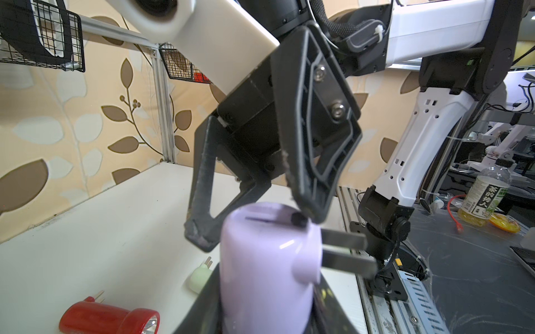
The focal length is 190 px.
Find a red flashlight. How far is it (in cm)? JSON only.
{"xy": [90, 317], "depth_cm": 25.5}
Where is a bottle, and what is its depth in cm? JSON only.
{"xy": [487, 191], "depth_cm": 53.3}
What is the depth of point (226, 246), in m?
0.068
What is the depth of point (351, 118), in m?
0.117
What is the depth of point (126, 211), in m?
0.491
